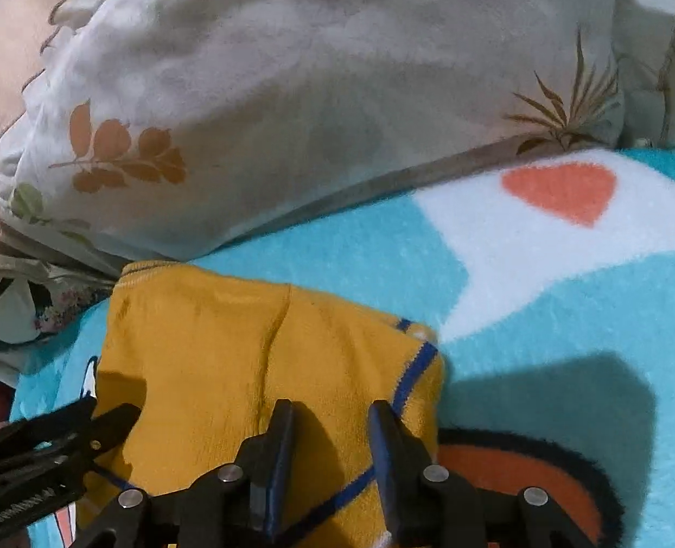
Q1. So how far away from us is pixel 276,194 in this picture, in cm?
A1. ~18.1 cm

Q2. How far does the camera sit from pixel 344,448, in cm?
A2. ~10.0 cm

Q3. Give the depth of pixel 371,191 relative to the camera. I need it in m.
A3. ~0.179 m

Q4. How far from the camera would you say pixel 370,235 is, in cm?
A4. ~17.4 cm

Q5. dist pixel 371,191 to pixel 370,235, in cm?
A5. ~2.6 cm

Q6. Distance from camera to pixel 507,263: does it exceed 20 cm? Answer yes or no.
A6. no

